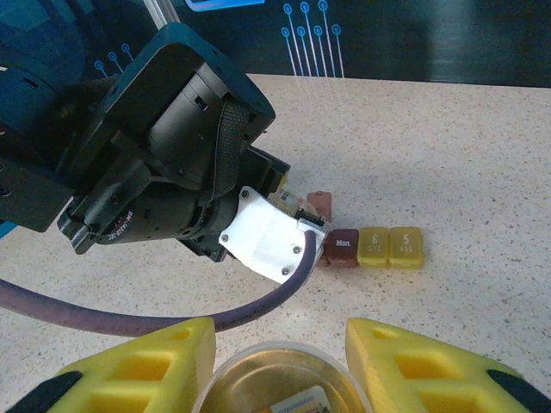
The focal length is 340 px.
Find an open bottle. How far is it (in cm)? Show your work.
Position in the image: (275, 379)
Edges: (211, 377), (353, 377)
Size in pixels = 353 - 211 = 142 px
Real size ≈ 3.2 cm
Distance = focal length · real size / size in pixels = 340 · 3.2 / 142 = 7.7 cm
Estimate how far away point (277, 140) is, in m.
0.541
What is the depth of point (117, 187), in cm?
18.2
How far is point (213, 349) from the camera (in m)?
0.085
